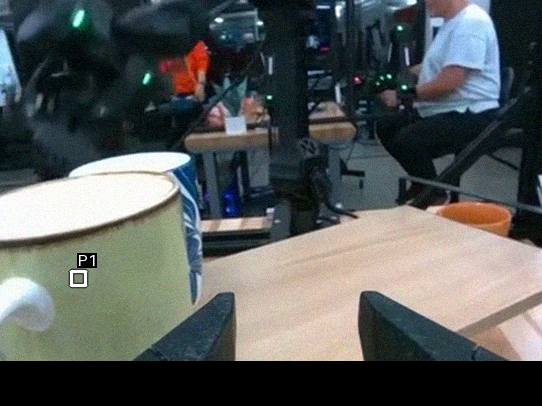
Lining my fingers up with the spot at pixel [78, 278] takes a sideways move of 2.9 inches to the left.
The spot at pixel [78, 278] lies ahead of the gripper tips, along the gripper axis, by 1.8 inches.
